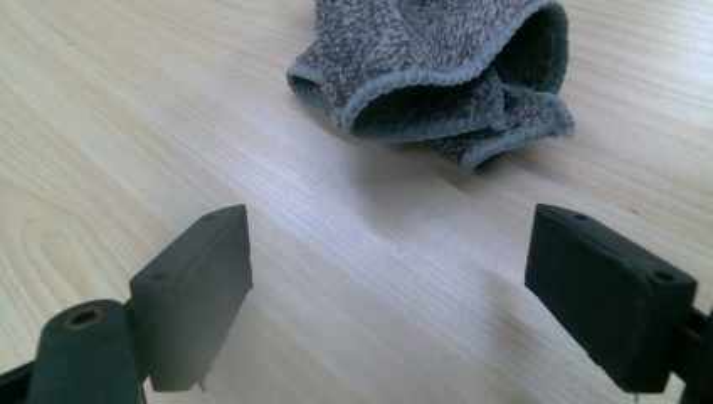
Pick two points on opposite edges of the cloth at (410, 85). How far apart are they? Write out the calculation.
Real size ≈ 11.2 cm
Endpoints: (288, 85), (560, 85)
Size in the image = 560 − 288 = 272 px
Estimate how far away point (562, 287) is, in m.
0.082
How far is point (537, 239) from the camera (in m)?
0.090
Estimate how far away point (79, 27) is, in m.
0.227
